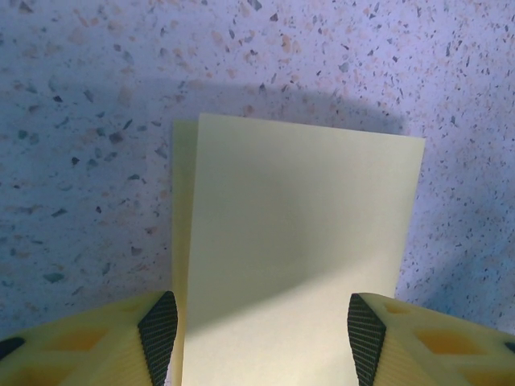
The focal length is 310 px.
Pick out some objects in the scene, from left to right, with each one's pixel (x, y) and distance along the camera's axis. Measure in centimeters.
- yellow paper sheet: [184, 136], 9.3 cm
- yellow paper sheet: [290, 221], 11.0 cm

